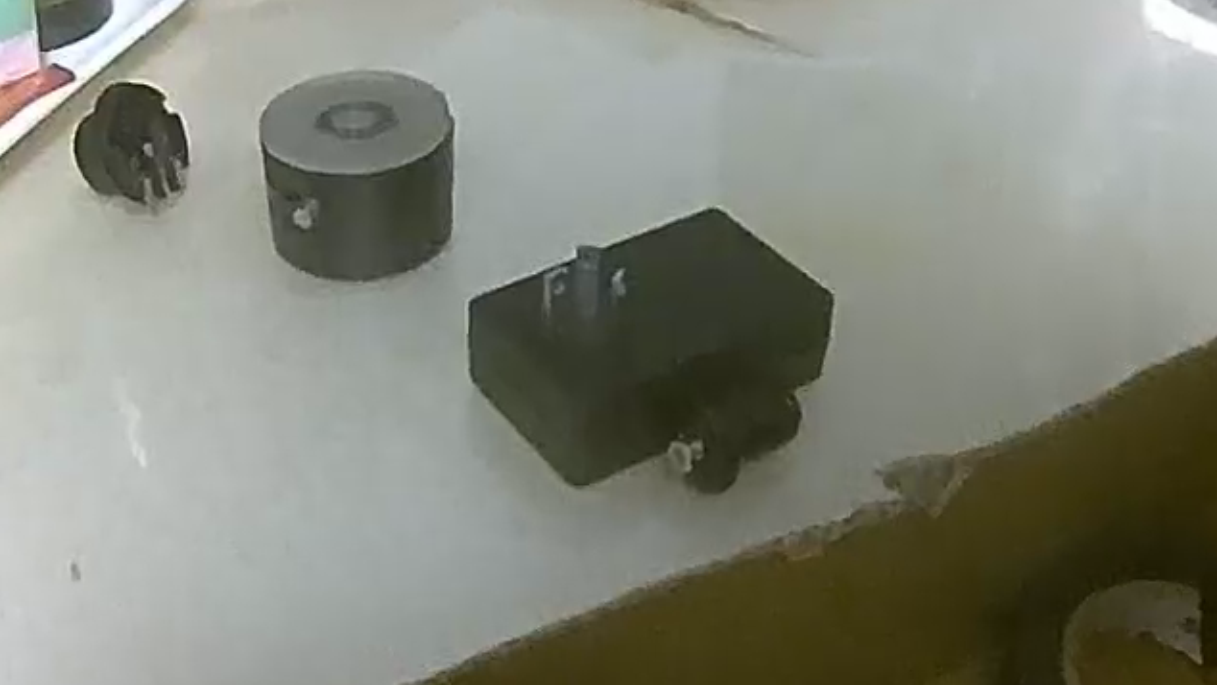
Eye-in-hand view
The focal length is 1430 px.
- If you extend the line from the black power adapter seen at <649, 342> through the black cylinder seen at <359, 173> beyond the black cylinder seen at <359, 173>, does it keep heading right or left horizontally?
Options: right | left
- left
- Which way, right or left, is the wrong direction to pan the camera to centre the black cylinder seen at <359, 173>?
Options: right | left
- right
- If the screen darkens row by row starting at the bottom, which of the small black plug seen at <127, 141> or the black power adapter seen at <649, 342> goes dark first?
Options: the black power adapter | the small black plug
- the black power adapter
